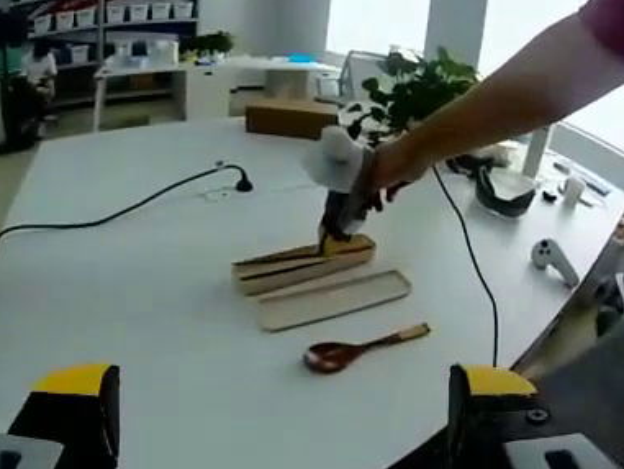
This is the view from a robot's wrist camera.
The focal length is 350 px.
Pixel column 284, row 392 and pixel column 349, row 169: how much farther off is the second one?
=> The additional distance from the camera to pixel column 349, row 169, beyond pixel column 284, row 392, is 5.7 centimeters.
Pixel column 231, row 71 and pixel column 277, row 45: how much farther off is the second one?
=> The additional distance from the camera to pixel column 277, row 45, beyond pixel column 231, row 71, is 266.1 centimeters.
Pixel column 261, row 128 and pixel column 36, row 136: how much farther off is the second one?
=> The additional distance from the camera to pixel column 36, row 136, beyond pixel column 261, row 128, is 192.1 centimeters.
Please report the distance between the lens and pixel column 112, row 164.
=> Pixel column 112, row 164 sits 78.5 centimeters from the camera.
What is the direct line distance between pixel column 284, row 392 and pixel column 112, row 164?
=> The segment joining pixel column 284, row 392 and pixel column 112, row 164 has a length of 74.4 centimeters.
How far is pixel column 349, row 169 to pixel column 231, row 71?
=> Pixel column 231, row 71 lies at a distance from pixel column 349, row 169 of about 295.6 centimeters.
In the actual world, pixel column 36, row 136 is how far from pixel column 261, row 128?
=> Measured point to point, pixel column 36, row 136 and pixel column 261, row 128 are 369.9 centimeters apart.
